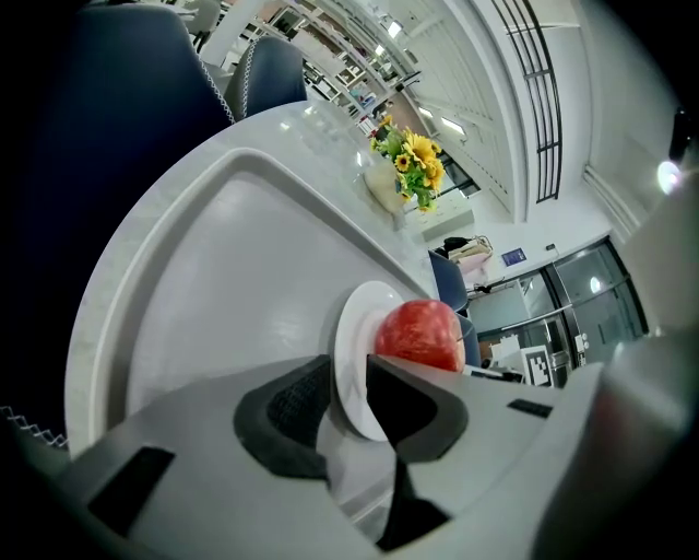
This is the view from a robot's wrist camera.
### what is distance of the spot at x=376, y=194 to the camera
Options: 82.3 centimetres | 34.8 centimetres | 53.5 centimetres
34.8 centimetres

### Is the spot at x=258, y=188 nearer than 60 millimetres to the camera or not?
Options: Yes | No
No

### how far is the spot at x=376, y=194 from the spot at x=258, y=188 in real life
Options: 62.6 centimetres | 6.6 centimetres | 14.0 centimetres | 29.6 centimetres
29.6 centimetres

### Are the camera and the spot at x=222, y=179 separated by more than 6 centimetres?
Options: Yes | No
Yes

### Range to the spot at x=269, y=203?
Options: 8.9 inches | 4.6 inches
4.6 inches

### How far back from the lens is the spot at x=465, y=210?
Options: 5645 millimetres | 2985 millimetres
2985 millimetres

